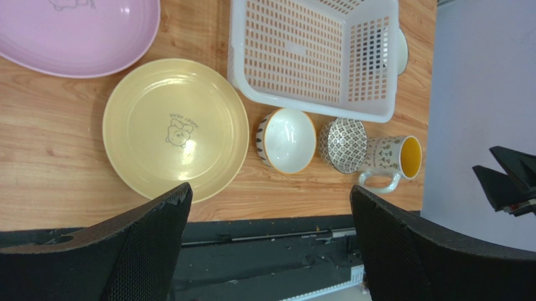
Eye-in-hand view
Give the yellow-lined mug's location relative to the fingertip point as (x, y, z) in cm; axes follow the camera with x forward, y left, z up.
(37.5, -23.7, 1.1)
